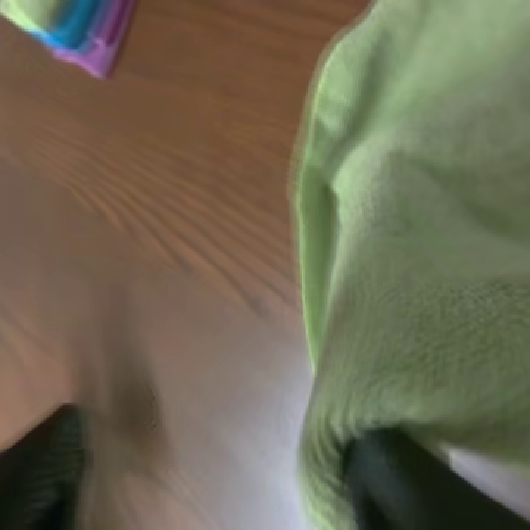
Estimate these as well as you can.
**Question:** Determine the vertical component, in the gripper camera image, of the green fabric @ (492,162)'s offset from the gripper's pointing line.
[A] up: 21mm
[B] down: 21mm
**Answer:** A

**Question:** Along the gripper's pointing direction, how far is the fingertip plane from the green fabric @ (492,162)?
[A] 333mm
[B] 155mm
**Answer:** B

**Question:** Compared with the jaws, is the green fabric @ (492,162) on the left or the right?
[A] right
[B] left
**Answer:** A

